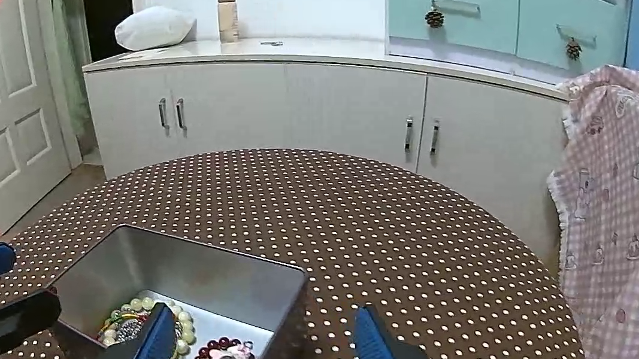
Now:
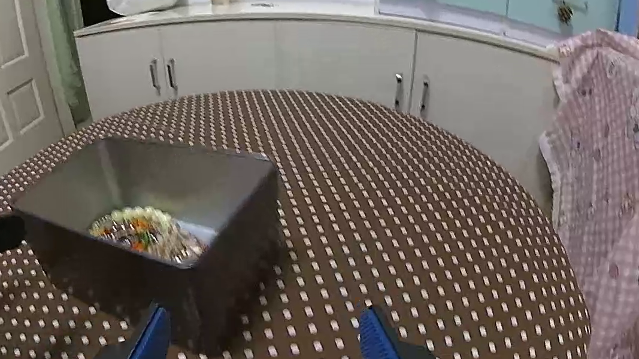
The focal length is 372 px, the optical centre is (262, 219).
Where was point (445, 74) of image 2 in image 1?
[456, 117]
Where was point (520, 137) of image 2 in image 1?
[528, 178]
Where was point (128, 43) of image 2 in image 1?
[137, 81]
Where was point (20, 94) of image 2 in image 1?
[27, 124]
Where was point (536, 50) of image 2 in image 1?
[545, 90]
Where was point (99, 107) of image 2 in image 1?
[107, 144]
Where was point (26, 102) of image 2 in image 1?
[33, 132]
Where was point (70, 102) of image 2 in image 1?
[77, 132]
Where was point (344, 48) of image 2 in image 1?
[355, 92]
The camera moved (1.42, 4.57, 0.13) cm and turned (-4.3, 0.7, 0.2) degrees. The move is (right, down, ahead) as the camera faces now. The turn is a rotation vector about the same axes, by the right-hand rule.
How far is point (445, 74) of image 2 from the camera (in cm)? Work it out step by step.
Same point in image 1: (456, 117)
Lens distortion: too large to triangulate
Depth ≈ 80.4 cm
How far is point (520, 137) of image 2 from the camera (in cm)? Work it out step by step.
Same point in image 1: (528, 178)
Lens distortion: too large to triangulate
Depth ≈ 80.5 cm
